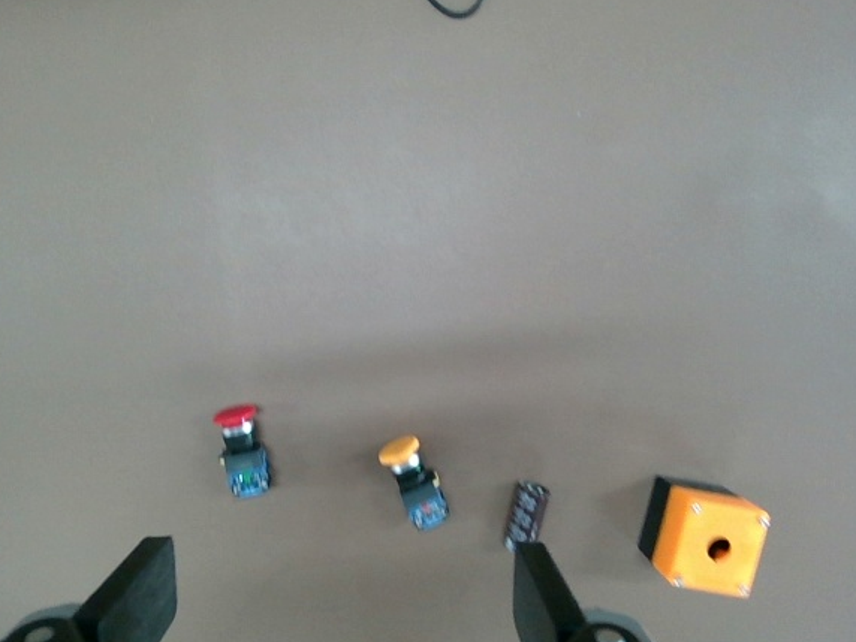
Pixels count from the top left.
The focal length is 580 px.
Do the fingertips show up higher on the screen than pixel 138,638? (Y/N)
Y
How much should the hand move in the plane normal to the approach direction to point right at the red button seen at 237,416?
4.6 inches left and 1.7 inches down
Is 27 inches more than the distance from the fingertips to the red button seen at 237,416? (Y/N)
Y
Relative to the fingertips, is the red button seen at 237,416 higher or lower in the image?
higher
